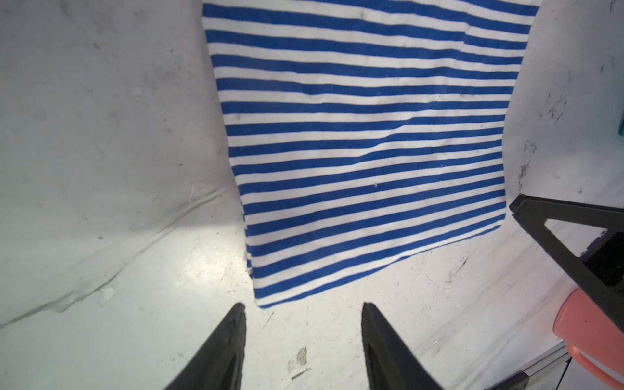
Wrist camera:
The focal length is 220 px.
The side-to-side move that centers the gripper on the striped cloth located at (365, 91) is 3cm right.
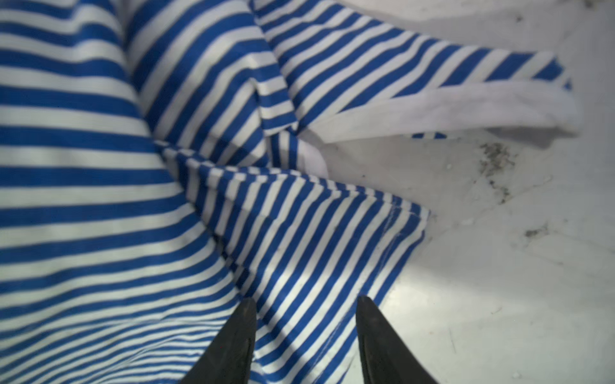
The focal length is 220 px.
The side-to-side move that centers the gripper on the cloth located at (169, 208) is 5cm left.
